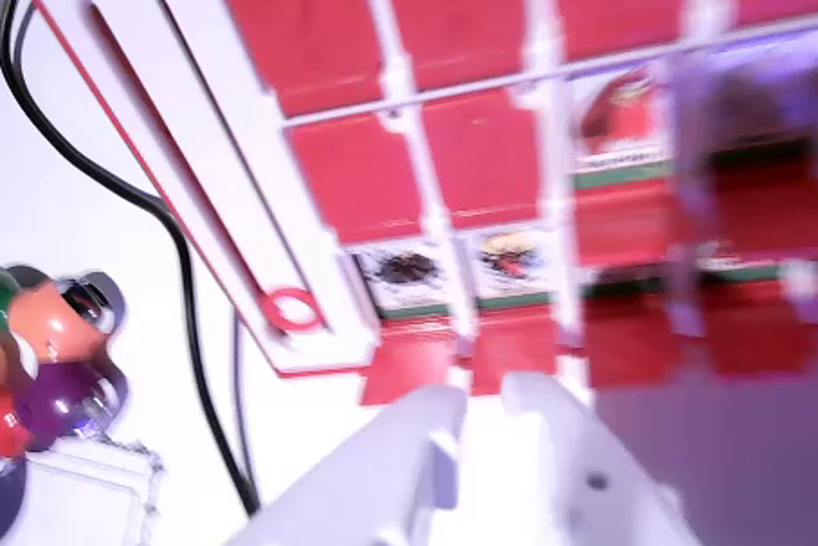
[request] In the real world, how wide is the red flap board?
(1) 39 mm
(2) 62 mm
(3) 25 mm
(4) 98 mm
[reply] 3
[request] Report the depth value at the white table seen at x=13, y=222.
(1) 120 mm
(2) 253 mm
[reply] 2
